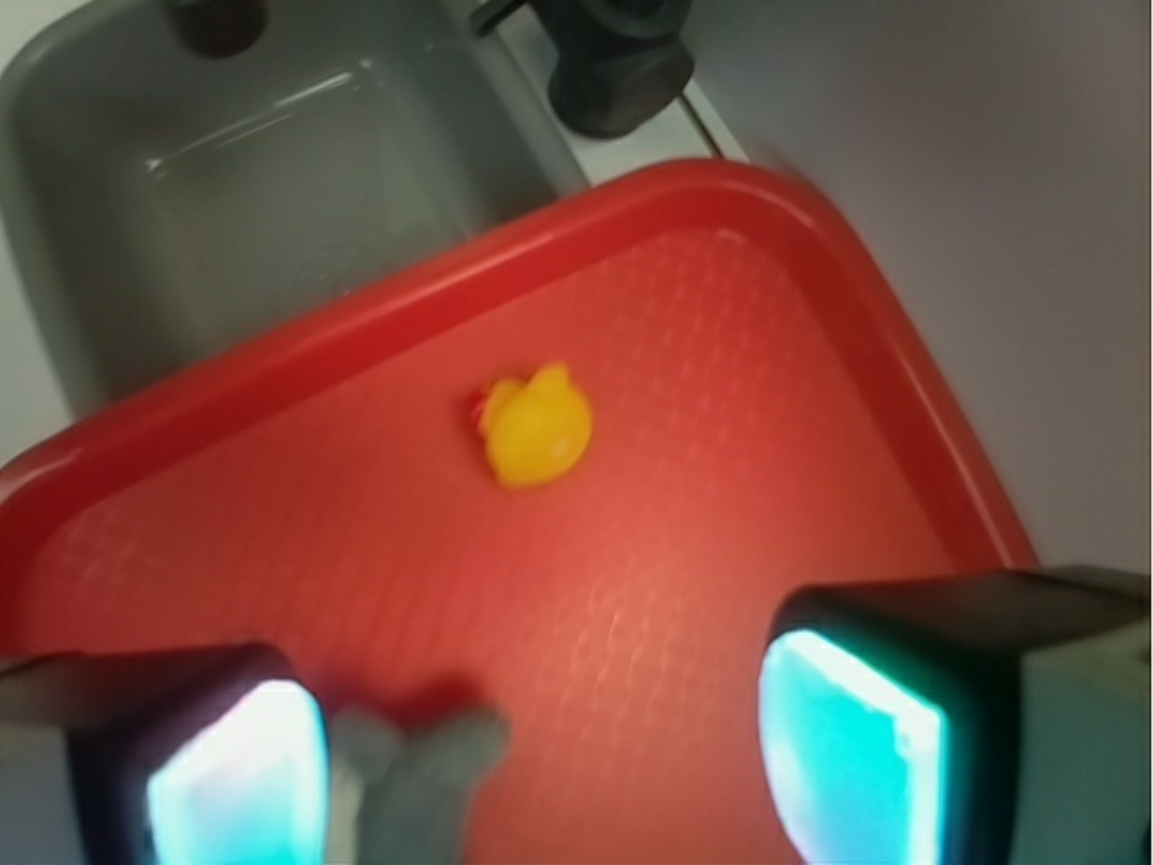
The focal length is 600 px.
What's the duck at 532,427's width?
Around 0.030 meters across.
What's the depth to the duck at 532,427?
Roughly 0.155 meters.
